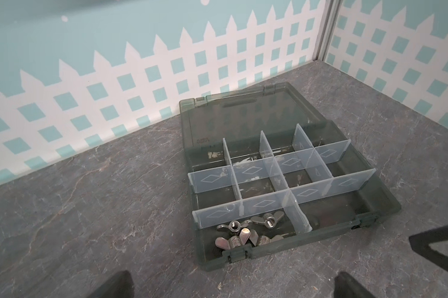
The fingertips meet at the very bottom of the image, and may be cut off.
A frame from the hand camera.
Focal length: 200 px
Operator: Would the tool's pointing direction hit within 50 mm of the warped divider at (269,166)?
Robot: no
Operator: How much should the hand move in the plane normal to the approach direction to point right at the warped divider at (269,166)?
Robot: right 73 mm, down 68 mm
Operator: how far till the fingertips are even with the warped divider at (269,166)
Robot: approx. 257 mm
